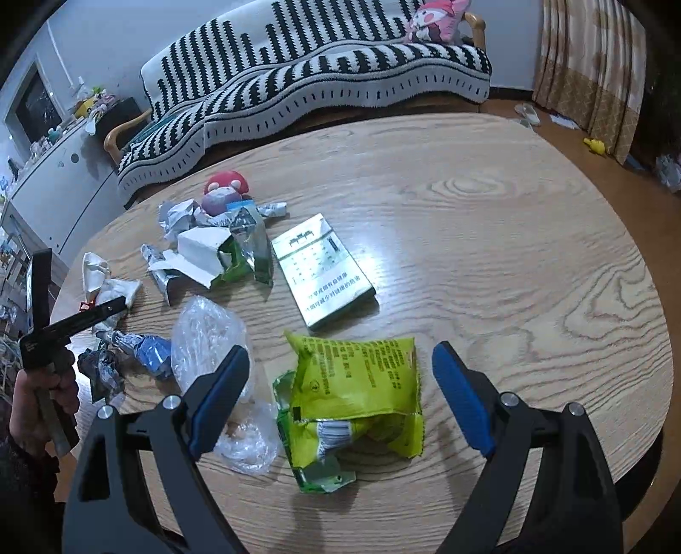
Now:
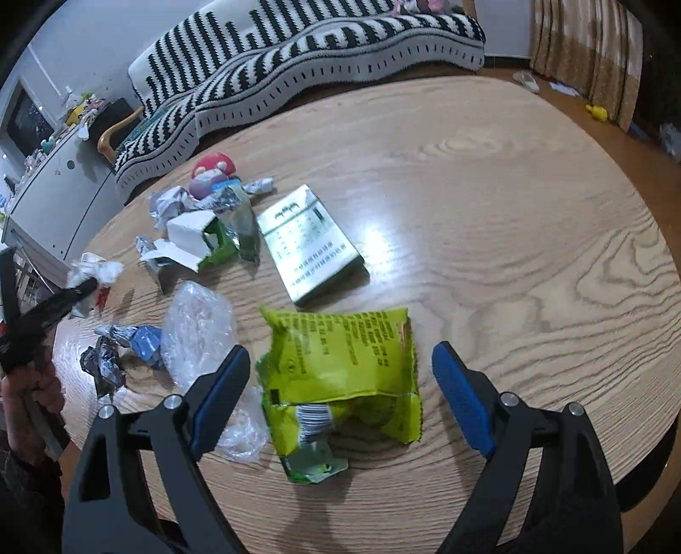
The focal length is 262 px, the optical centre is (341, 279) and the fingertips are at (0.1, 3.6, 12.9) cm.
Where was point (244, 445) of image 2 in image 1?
[255, 458]
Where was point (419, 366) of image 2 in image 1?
[422, 390]
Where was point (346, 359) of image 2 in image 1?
[365, 382]
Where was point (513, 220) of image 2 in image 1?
[511, 258]
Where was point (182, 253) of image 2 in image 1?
[192, 267]
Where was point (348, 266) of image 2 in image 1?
[361, 296]
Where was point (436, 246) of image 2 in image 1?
[441, 281]
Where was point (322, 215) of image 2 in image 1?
[337, 245]
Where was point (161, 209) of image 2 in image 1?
[173, 220]
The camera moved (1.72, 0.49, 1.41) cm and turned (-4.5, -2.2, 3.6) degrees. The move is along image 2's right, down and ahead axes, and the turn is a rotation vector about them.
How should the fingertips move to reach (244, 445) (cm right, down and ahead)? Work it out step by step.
Same point in image 1: (255, 458)
Lens distortion: too large to triangulate
Estimated depth ≈ 13.6 cm
Right of the camera ≈ -6.2 cm
Down from the camera ≈ 10.7 cm
Offset = (right, down, depth) - fingertips = (-6.2, 10.7, 13.6) - (0.1, 3.6, 12.9) = (-6.3, 7.1, 0.7) cm
Between the fingers? no
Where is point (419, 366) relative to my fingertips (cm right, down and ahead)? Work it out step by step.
Same point in image 1: (422, 390)
Lens distortion: too large to triangulate
Estimated depth ≈ 14.3 cm
Right of the camera ≈ 4.5 cm
Down from the camera ≈ 5.1 cm
Offset = (right, down, depth) - fingertips = (4.5, 5.1, 14.3) - (0.1, 3.6, 12.9) = (4.4, 1.5, 1.4) cm
Between the fingers? maybe
